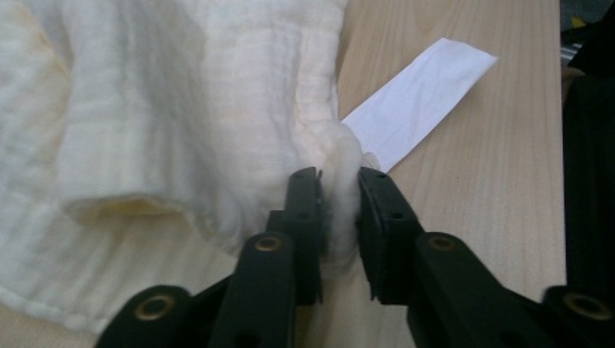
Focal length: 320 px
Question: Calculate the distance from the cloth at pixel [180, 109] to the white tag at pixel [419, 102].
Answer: ~9.9 centimetres

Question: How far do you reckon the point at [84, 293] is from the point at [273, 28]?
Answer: ~11.1 centimetres

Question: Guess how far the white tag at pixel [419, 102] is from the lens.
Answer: ~13.9 centimetres

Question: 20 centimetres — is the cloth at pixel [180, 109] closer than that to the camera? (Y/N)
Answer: Y

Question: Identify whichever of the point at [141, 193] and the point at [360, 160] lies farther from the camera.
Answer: The point at [360, 160]

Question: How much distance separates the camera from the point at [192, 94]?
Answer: ~10.1 centimetres

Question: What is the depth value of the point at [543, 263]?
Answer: ~11.8 centimetres

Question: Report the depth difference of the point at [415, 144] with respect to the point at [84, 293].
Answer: ~3.2 centimetres

